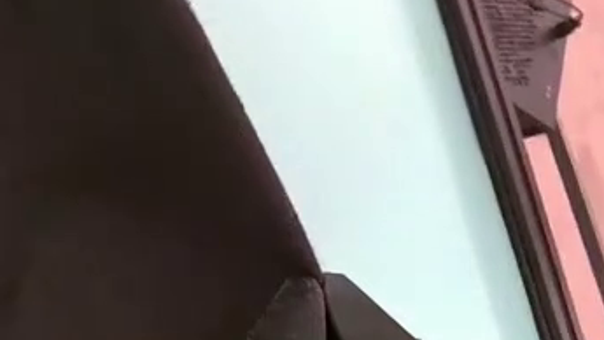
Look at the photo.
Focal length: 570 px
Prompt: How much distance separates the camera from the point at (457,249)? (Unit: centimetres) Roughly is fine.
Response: 33

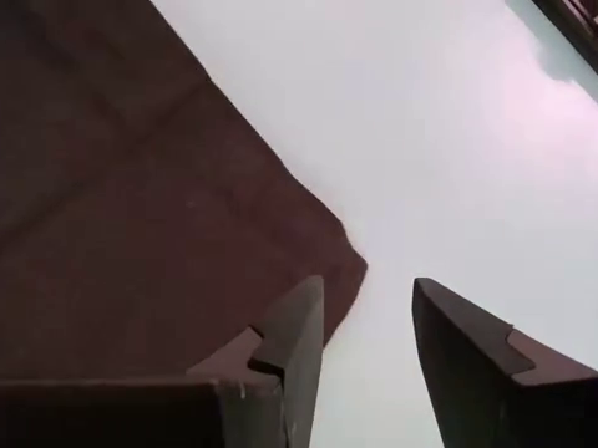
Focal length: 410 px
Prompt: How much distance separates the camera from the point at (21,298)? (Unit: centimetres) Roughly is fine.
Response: 14

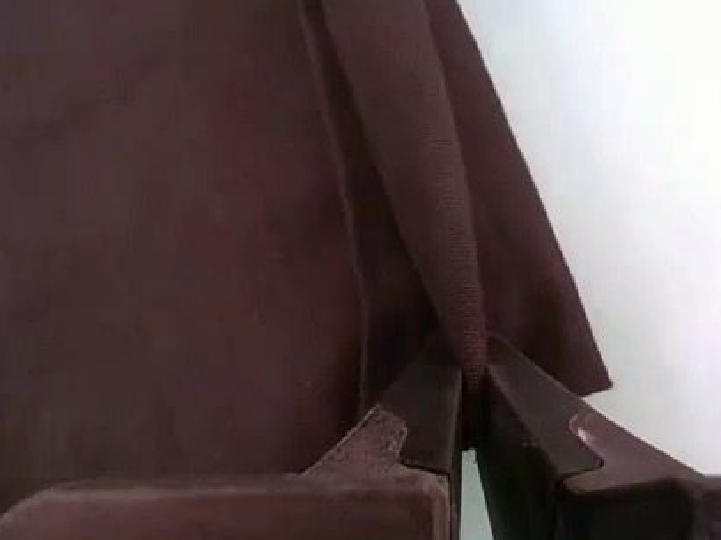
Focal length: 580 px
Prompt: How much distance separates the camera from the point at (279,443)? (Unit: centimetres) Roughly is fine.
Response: 12

